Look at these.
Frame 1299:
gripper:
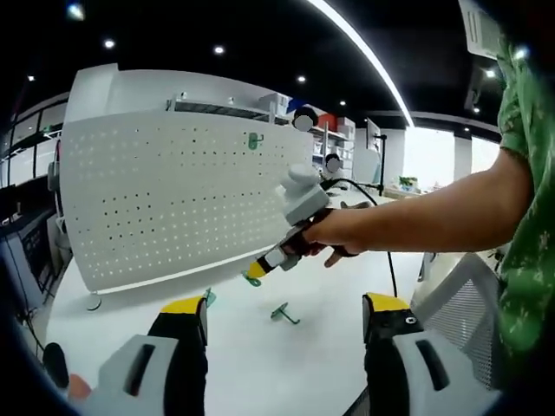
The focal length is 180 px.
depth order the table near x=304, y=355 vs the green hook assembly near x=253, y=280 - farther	the green hook assembly
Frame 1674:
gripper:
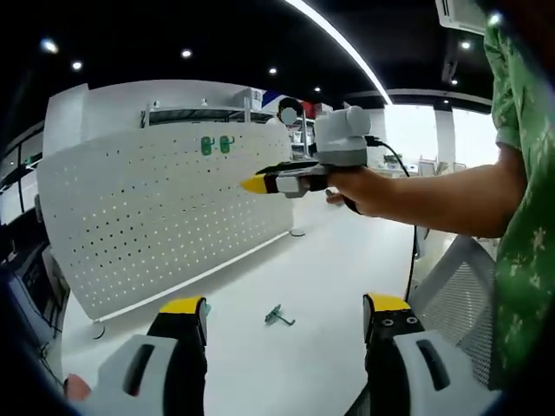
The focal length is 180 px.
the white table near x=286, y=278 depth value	0.412 metres
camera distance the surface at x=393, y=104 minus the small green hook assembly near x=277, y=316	3.814 metres
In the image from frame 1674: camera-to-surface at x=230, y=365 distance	0.196 metres
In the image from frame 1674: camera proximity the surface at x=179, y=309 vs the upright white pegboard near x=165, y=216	the surface at x=179, y=309
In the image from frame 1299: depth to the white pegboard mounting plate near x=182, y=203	0.354 metres
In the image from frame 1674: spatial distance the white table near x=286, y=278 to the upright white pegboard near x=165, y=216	0.307 metres
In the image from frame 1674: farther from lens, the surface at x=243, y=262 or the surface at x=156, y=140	the surface at x=243, y=262
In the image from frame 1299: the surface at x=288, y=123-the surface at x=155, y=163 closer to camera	the surface at x=155, y=163
